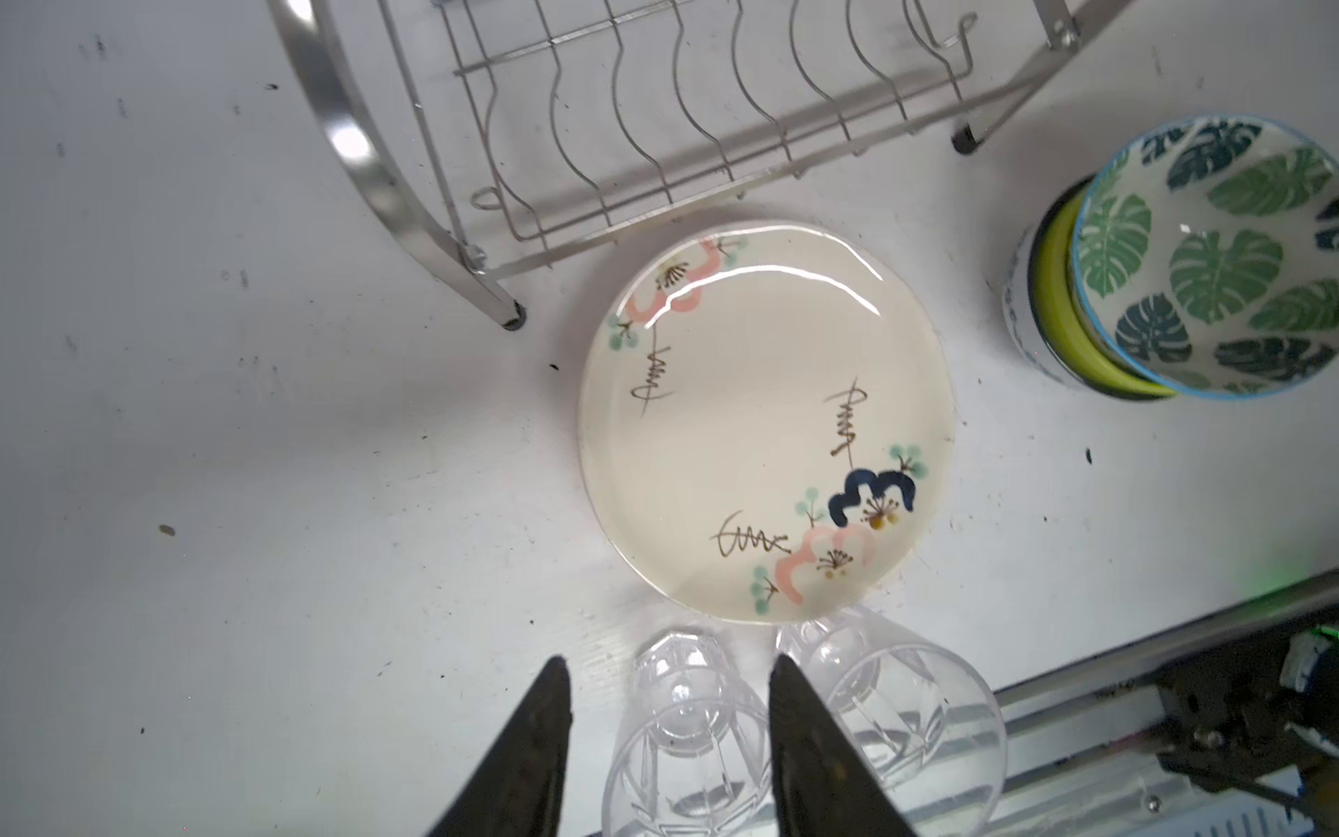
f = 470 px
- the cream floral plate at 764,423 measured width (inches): 7.8
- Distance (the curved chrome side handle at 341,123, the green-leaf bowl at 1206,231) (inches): 15.6
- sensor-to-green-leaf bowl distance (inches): 9.7
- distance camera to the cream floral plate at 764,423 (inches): 10.3
